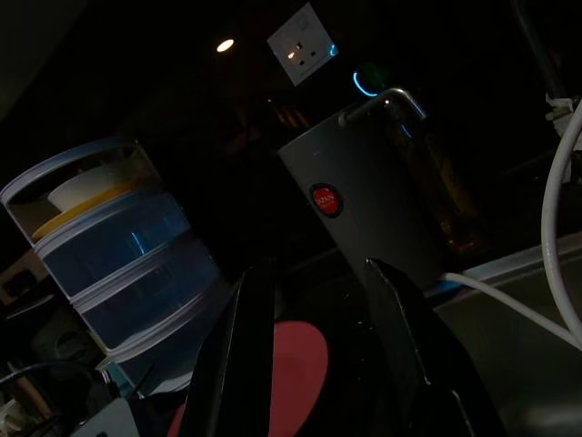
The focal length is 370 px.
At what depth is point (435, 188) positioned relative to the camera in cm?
44.6

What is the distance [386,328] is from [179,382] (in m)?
0.542

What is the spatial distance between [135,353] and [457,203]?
50.6cm

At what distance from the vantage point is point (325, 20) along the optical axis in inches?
19.68

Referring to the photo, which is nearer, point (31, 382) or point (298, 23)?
point (298, 23)

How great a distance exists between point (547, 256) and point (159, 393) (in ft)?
1.808

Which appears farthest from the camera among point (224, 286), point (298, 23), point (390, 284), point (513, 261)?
point (224, 286)

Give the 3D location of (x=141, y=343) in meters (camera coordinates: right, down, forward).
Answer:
(-0.226, 0.203, 0.545)

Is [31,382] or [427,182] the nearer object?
[427,182]

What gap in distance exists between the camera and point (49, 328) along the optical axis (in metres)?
0.690

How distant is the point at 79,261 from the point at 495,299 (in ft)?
1.905

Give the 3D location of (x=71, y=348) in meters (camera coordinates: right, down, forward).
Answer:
(-0.426, 0.270, 0.699)

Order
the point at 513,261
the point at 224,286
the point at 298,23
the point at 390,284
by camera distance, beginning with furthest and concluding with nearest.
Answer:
the point at 224,286
the point at 298,23
the point at 513,261
the point at 390,284

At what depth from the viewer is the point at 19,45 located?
1.893 ft

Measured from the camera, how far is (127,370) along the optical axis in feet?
1.872

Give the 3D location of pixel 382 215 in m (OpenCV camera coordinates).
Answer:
(0.106, 0.007, 0.423)

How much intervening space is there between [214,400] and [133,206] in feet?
1.829

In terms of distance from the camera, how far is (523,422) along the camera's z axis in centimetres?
40.7

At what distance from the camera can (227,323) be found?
80 mm

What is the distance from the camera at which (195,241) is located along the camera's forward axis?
2.047 ft

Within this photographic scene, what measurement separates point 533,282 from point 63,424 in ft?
2.651

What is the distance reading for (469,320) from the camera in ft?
1.374

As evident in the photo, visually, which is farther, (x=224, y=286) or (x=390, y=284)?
(x=224, y=286)
